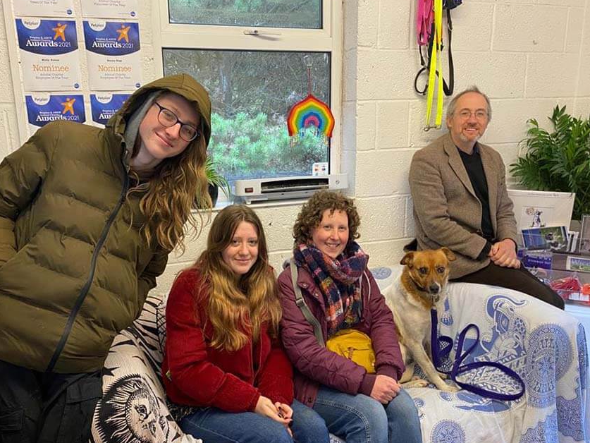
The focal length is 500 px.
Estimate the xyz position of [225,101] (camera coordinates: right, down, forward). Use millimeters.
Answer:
(-337, -581, 2437)

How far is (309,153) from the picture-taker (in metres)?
2.64

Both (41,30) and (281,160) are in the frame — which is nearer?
(41,30)

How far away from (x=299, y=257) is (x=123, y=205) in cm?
69

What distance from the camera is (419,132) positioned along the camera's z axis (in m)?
2.61

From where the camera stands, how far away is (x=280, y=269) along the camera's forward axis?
245 cm

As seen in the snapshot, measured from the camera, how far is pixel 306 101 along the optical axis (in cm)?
255

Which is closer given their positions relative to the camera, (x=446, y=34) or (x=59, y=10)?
(x=59, y=10)

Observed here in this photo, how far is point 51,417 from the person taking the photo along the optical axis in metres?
1.26

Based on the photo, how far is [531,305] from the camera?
1.95 metres

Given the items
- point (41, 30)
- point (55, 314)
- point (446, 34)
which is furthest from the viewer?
point (446, 34)

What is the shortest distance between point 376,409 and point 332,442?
0.18 meters

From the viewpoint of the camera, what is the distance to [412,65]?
99.5 inches

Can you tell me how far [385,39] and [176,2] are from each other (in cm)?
100

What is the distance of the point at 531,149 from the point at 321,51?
130cm

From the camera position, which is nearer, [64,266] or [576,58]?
[64,266]

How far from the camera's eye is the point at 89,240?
1314mm

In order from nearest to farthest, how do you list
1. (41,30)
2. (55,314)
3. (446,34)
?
(55,314) → (41,30) → (446,34)

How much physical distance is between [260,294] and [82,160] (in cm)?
69

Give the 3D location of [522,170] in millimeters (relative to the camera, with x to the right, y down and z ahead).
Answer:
(1251, -280, 2798)

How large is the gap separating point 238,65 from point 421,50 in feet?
2.98

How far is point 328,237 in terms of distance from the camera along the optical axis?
1.81 metres

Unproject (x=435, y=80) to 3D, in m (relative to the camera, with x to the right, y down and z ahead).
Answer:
(0.71, -0.71, 2.57)
